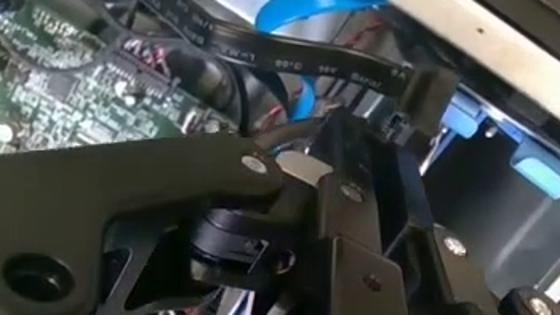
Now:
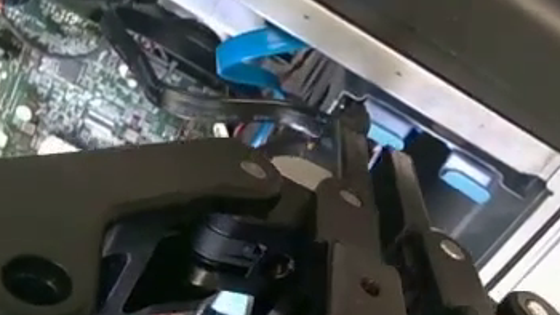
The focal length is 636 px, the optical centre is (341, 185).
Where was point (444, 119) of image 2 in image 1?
[529, 87]
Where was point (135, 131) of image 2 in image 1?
hidden
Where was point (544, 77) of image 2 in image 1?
out of view
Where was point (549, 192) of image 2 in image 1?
out of view
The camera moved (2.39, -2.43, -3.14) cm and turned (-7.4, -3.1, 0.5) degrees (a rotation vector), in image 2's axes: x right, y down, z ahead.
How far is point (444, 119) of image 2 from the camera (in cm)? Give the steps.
In image 1: (529, 87)
Lens distortion: small
Without the rotation = (529, 87) rotated by (7.4, 3.1, -0.5) degrees = (572, -4)
Shift in x = 572 - 444 = 128 px
Pixels from centre = 572 - 341 = 231 px
Depth = (focal length * move right - pixels from centre * move ahead) / shift = (636 * 2.39 - 231 * (-3.14)) / 128 = (1520.04 - (-725.34)) / 128 = 2245.38 / 128 = 17.5 cm
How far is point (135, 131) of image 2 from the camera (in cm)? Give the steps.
In image 1: hidden, so can't triangulate
Estimated depth ≈ 34.9 cm
